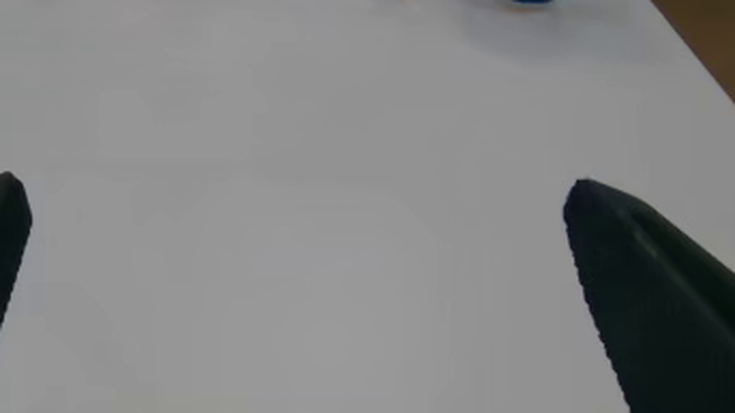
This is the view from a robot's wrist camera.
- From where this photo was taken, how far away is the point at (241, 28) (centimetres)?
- ~44.1 centimetres.
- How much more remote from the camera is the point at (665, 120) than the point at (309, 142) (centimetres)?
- ~7.8 centimetres.
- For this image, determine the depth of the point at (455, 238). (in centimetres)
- ~33.4 centimetres.
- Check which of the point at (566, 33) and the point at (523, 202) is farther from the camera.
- The point at (566, 33).
